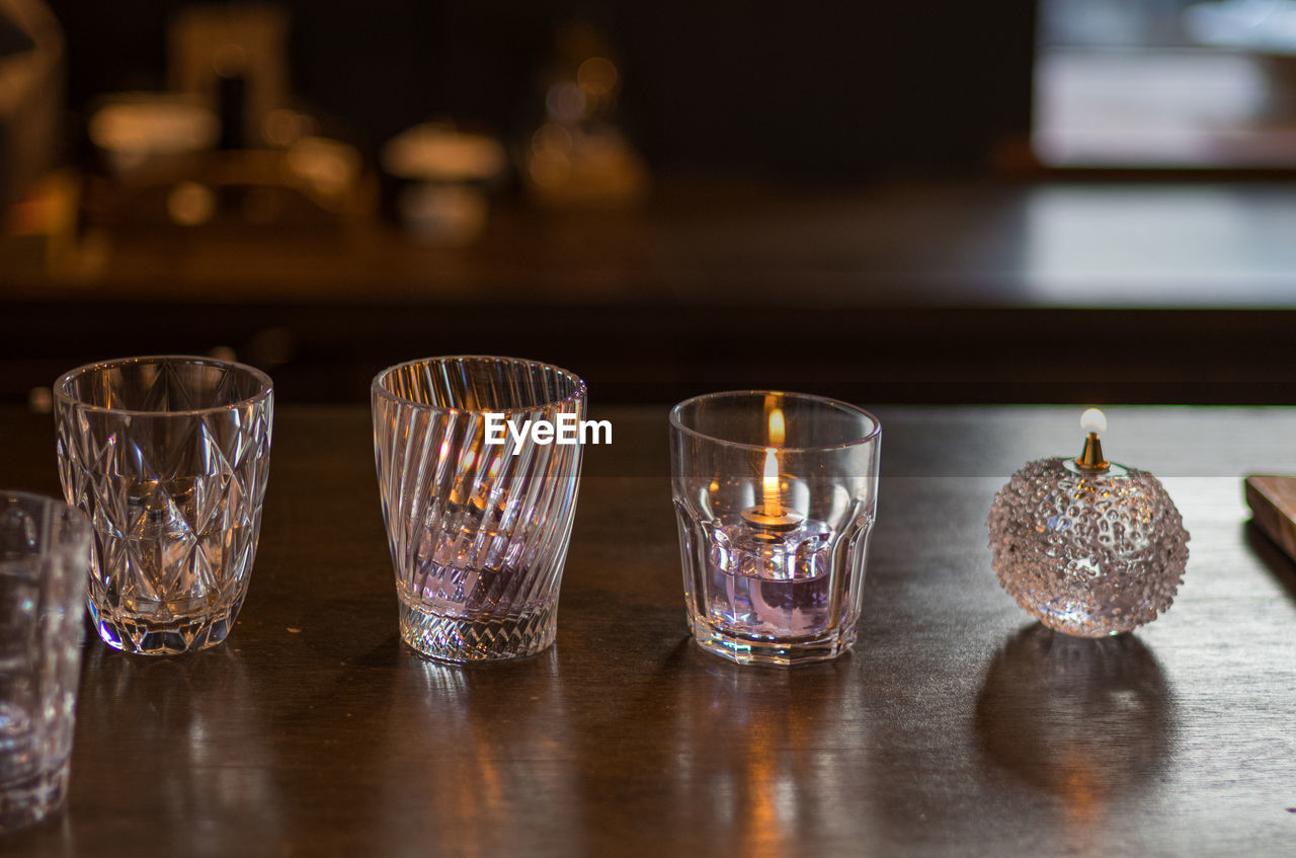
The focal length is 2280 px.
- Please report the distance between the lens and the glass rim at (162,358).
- 86.8cm.
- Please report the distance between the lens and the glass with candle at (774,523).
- 85.5cm.
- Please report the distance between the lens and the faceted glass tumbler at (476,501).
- 82.2cm.
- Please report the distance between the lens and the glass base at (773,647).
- 83.7cm.
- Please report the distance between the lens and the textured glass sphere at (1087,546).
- 85.4cm.
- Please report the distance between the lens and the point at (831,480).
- 83.6cm.
